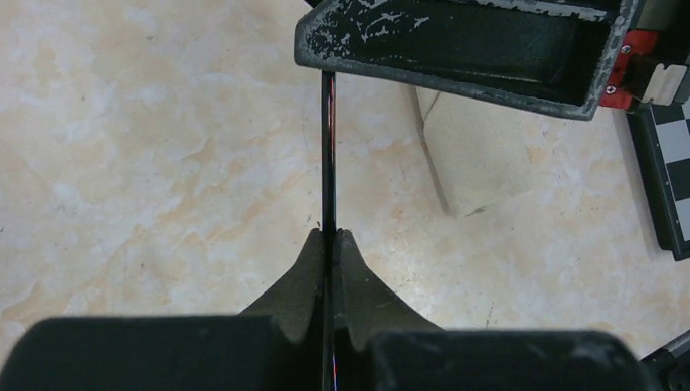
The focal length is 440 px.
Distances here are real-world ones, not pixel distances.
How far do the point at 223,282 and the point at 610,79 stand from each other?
269mm

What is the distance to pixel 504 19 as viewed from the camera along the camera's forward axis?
0.11 m

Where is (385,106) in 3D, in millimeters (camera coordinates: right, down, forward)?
(33, -73, 353)

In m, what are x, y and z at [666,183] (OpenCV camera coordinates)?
(0.289, -0.011, 0.396)

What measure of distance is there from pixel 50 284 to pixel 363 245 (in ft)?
0.72

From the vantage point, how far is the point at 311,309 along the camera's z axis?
0.08 metres

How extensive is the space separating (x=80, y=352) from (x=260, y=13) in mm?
341

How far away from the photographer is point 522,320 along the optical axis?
37.1 cm

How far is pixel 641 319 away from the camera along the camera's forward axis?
401 millimetres

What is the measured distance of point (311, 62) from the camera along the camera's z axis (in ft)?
0.39

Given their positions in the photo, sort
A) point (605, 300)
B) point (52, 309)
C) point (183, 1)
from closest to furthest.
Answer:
point (52, 309)
point (183, 1)
point (605, 300)

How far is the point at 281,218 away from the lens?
0.33 meters

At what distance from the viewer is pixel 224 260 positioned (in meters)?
0.31

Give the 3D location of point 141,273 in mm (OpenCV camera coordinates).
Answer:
(-141, 54, 296)

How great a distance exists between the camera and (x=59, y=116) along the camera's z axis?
0.29 m

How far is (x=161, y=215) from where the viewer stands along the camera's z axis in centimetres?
30.3

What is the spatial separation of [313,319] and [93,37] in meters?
0.31

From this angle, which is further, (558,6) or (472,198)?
(472,198)

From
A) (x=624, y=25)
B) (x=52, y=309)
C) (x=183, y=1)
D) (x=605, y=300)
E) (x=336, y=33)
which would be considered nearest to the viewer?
(x=624, y=25)

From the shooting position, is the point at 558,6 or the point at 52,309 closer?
the point at 558,6

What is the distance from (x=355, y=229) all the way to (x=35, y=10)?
0.28m

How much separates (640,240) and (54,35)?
1.687ft

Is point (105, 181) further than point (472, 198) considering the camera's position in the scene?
No
